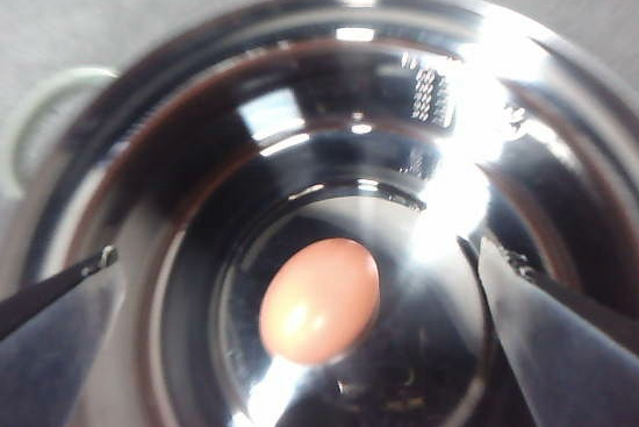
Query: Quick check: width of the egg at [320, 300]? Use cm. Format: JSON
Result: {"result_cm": 5.9}
